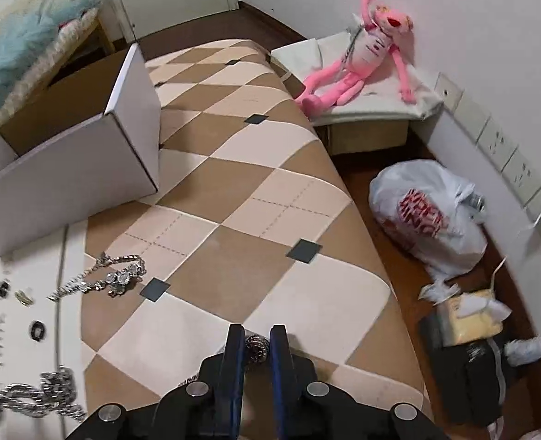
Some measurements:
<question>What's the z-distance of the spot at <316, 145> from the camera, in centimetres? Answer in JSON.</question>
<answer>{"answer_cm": 19.7}</answer>
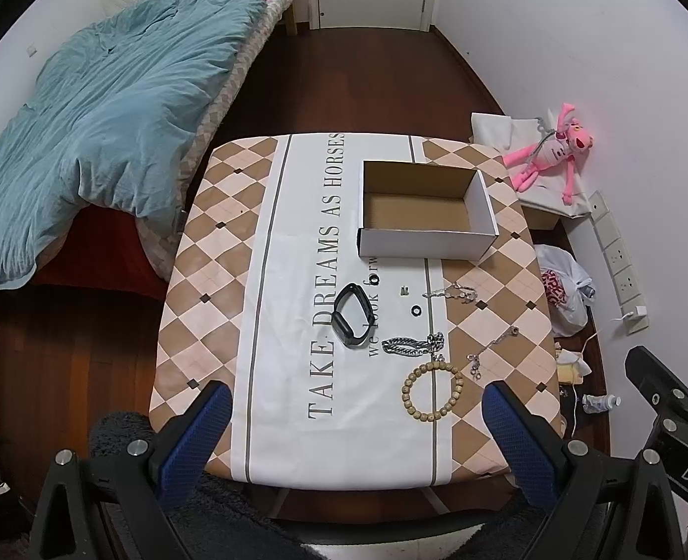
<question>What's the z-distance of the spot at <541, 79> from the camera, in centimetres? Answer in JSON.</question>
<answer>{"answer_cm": 81.3}</answer>
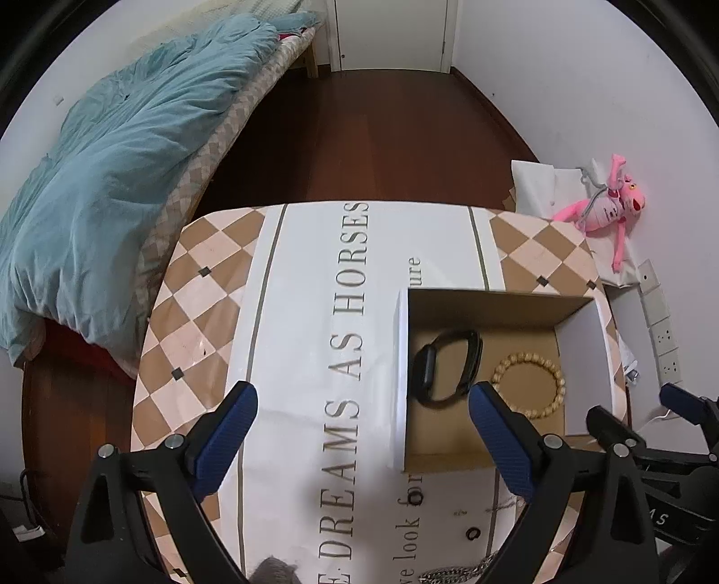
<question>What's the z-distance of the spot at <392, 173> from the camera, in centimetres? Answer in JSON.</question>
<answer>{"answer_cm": 98.3}</answer>
